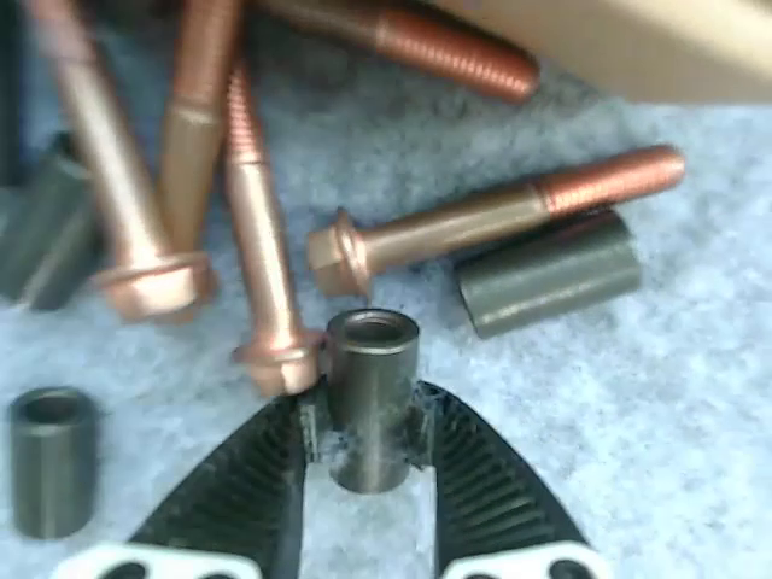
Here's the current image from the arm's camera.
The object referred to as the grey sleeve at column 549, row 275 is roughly 0.037 m long.
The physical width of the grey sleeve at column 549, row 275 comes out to 0.019 m.
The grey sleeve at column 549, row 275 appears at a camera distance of 0.115 m.
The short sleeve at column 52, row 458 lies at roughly 0.127 m from the camera.
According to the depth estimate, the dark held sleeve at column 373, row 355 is 0.101 m from the camera.
